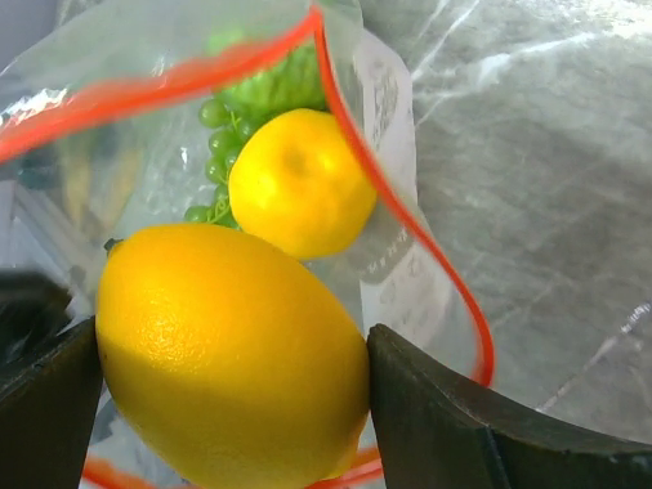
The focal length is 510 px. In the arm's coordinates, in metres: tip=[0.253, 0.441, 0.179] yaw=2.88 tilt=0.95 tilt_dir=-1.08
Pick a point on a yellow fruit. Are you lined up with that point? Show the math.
Yellow fruit: pixel (235, 362)
Spot straight below the gripper: (234, 332)
Offset right in the image ~ 0.025 m
Offset up in the image ~ 0.006 m (measured in the arm's xy plane; from this camera angle, the point appears below the landing spot)
Image right, in the arm's axes = (cos(yaw), sin(yaw)) = (cos(2.88), sin(2.88)) = (-0.966, 0.259)
Image up, in the arm's axes = (-sin(yaw), cos(yaw)) = (-0.259, -0.966)
Move = offset right * image right + offset up * image up = 0.025 * (-0.966, 0.259) + 0.006 * (-0.259, -0.966) = (-0.026, 0.001) m
Target = tip + move = (0.253, 0.441) + (-0.026, 0.001) = (0.227, 0.442) m
Length of the move = sqrt((-0.026)**2 + 0.001**2) = 0.026 m
Lined up (within 0.02 m)? 0.026 >= 0.02, so no
